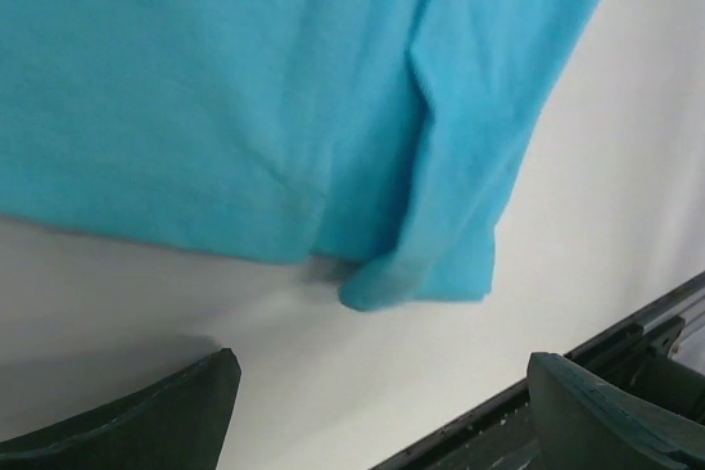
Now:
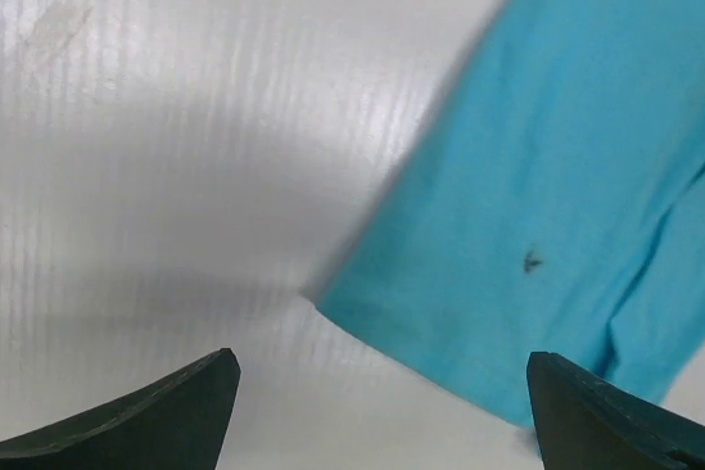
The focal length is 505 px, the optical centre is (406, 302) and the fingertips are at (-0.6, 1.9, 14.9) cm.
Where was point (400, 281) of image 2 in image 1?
out of view
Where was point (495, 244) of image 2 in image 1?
out of view
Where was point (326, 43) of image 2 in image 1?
out of view
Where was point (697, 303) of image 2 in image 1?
[546, 2]
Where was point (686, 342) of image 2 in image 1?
[537, 73]
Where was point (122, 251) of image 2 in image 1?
out of view
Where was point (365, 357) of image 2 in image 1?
out of view
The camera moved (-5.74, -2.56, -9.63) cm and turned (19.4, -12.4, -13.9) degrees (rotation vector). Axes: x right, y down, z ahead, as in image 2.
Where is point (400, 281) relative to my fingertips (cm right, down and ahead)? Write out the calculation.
Same point in image 1: out of view, so can't triangulate
Depth by eye ~ 19.6 cm
Right of the camera = (x - centre x) * depth / focal length = (400 - 406) * 19.6 / 505 = -0.2 cm
Down from the camera = (y - centre y) * depth / focal length = (281 - 302) * 19.6 / 505 = -0.8 cm
From the fingertips = (right, down, depth) - fingertips = (-0.2, -0.8, 19.6) - (-0.6, 1.9, 14.9) = (0.4, -2.7, 4.7) cm
Between the fingers? no
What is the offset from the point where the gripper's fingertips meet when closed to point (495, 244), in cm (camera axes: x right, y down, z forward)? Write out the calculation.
Same point in image 1: out of view, so can't triangulate
Depth by eye ~ 20.9 cm
Right of the camera = (x - centre x) * depth / focal length = (495 - 406) * 20.9 / 505 = 3.7 cm
Down from the camera = (y - centre y) * depth / focal length = (244 - 302) * 20.9 / 505 = -2.4 cm
From the fingertips = (right, down, depth) - fingertips = (3.7, -2.4, 20.9) - (-0.6, 1.9, 14.9) = (4.3, -4.3, 6.0) cm
Between the fingers? no
